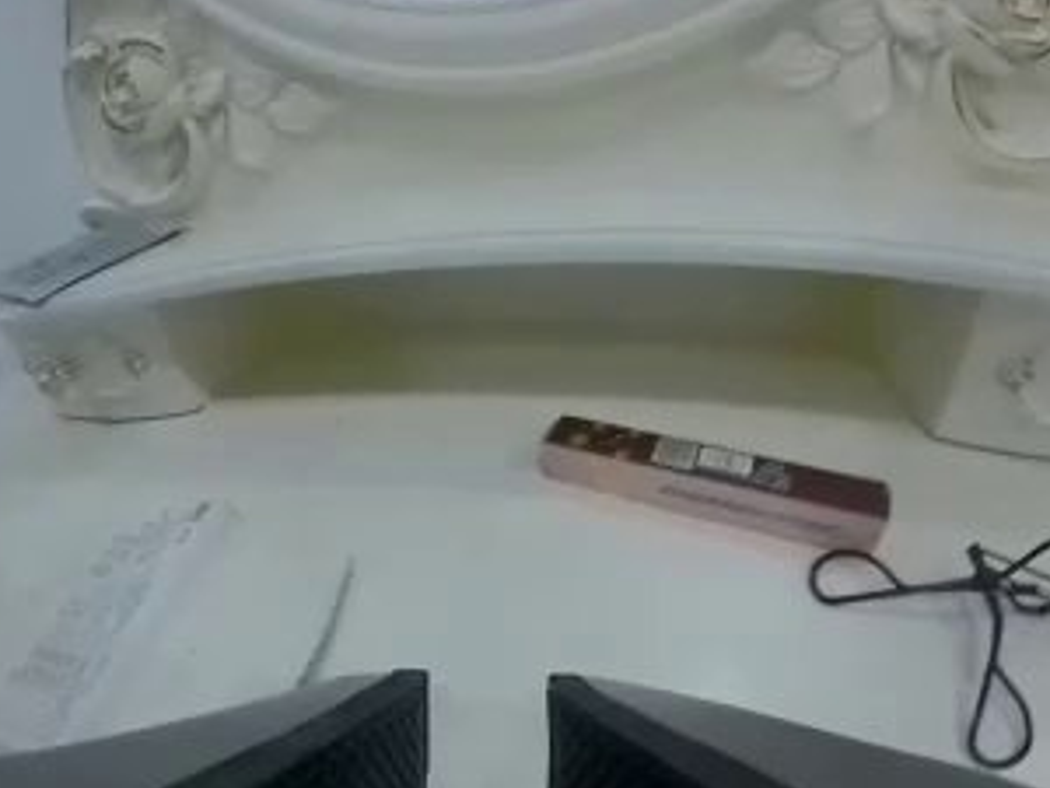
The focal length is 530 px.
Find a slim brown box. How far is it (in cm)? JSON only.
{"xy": [715, 474], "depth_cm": 17.7}
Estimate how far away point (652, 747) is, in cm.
7.1
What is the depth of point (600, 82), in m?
0.238
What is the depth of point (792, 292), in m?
0.273
